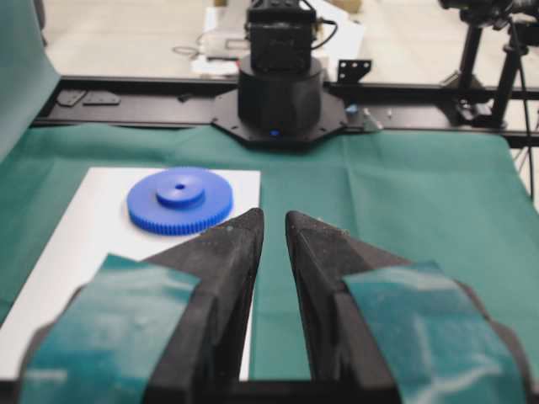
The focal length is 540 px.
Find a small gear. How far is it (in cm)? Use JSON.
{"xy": [180, 201], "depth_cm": 56.9}
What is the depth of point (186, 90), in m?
0.857
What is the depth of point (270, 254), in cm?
56.0
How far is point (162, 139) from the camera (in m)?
0.717
